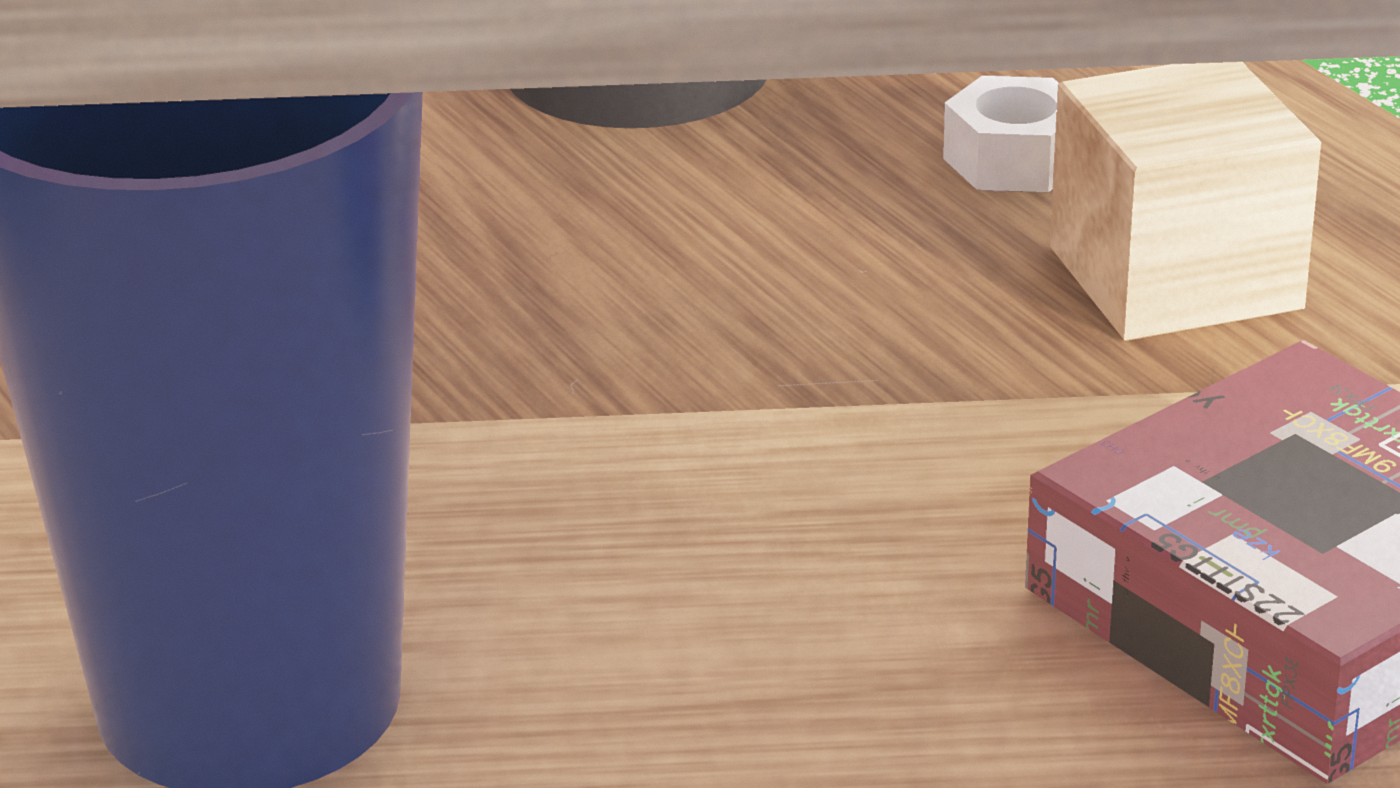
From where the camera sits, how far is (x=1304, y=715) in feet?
1.63

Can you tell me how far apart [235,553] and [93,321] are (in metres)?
0.04

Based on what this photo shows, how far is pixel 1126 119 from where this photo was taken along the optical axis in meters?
0.63

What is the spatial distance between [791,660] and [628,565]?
0.123ft

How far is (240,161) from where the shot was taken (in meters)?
0.50

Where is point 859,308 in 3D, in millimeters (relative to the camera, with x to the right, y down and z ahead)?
(31, -17, 648)

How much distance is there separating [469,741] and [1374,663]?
13.8 centimetres

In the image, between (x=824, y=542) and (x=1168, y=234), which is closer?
(x=824, y=542)

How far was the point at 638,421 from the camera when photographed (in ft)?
1.93

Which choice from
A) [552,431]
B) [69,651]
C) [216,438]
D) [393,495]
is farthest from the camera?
[552,431]

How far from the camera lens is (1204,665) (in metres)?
0.51

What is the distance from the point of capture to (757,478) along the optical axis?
1.874ft

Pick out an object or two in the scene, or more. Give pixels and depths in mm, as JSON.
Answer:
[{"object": "box", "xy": [1245, 552], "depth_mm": 510}, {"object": "cup", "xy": [220, 415], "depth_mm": 457}]

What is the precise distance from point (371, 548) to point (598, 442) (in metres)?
0.10

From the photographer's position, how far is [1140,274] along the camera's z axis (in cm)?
62.9

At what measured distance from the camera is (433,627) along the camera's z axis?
536mm

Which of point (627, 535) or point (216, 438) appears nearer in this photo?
point (216, 438)

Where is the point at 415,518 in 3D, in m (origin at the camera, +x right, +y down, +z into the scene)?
(-0.048, 0.021, 0.562)
